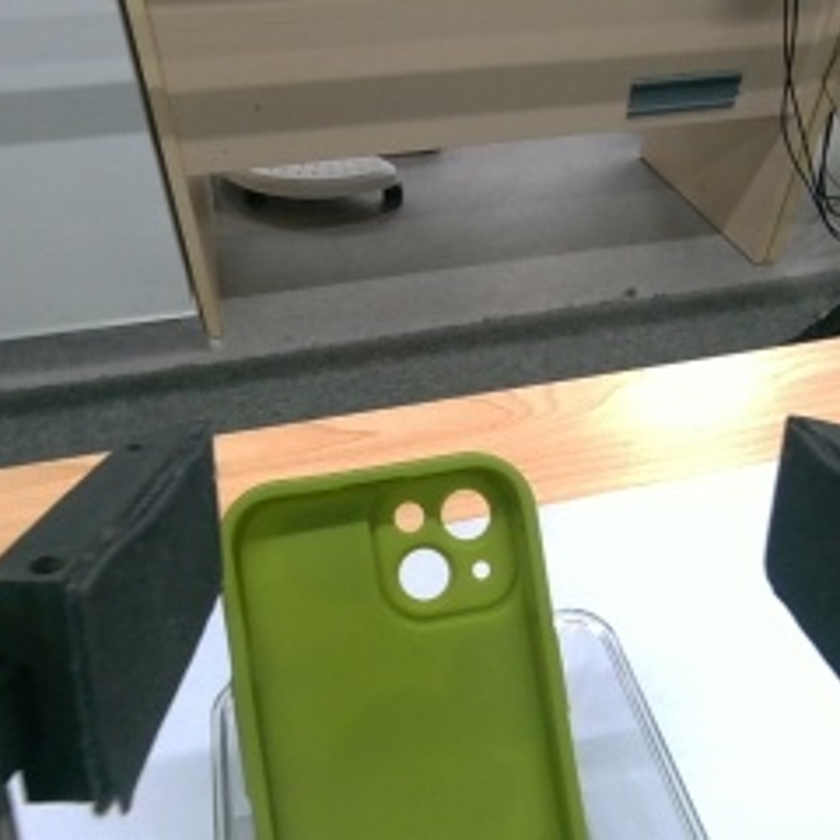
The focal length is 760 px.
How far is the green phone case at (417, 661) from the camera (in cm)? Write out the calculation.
True size ≈ 7.6 cm
Endpoints: (232, 689), (554, 641)
Apparent size = √((554 - 232)² + (689 - 641)²) = 326 px
Depth = focal length × true size / apparent size = 760 × 7.6 / 326 = 17.7 cm
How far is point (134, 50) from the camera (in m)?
1.090
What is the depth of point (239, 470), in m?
0.364
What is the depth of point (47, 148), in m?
1.131
